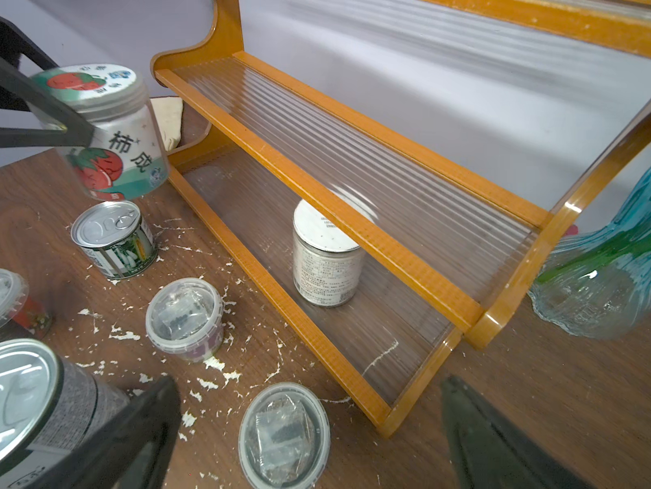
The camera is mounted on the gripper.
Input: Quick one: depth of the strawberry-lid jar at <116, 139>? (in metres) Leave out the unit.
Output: 0.205
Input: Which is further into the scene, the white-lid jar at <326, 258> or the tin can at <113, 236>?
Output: tin can
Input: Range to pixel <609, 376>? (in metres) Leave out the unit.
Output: 0.336
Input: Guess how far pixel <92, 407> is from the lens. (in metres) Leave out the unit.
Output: 0.195
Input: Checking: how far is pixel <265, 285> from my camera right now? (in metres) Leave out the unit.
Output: 0.335
